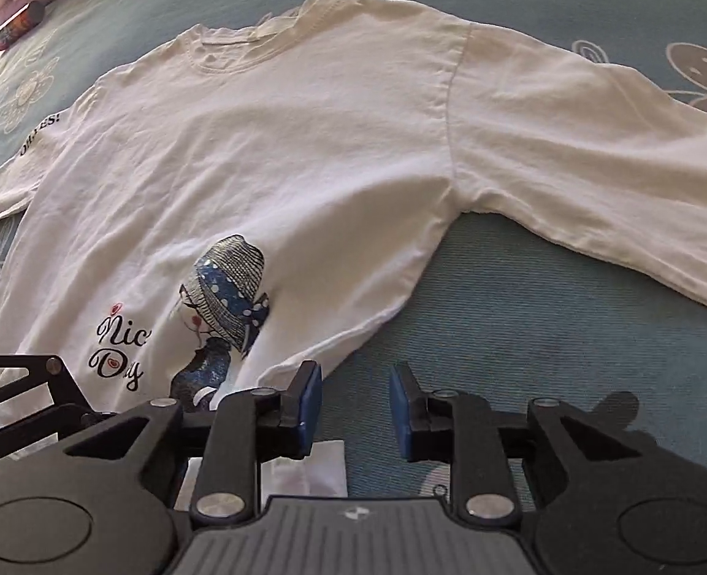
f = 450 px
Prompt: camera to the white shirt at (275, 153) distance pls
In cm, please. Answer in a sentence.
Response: From where the picture was taken, the white shirt at (275, 153) is about 31.2 cm away.

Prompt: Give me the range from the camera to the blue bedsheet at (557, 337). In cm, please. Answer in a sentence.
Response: The blue bedsheet at (557, 337) appears at a camera distance of 20.6 cm.

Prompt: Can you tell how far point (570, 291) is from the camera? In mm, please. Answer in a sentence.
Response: Relative to the camera, point (570, 291) sits at a depth of 211 mm.

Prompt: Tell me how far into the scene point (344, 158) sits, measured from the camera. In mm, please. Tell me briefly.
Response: Point (344, 158) has a depth from the camera of 287 mm.

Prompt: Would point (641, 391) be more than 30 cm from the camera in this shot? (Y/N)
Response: N

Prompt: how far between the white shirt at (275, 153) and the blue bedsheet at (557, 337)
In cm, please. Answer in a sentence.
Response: Measured in 3D, the distance from the white shirt at (275, 153) to the blue bedsheet at (557, 337) is 22.2 cm.

